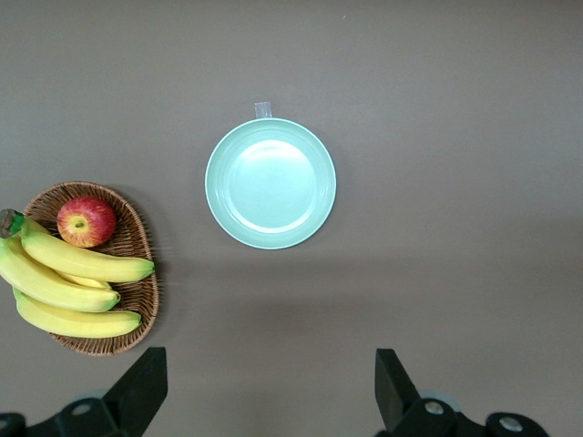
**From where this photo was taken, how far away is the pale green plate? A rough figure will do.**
551 millimeters

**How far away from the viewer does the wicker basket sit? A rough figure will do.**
569 millimeters

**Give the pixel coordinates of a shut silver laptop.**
Can't see any shut silver laptop

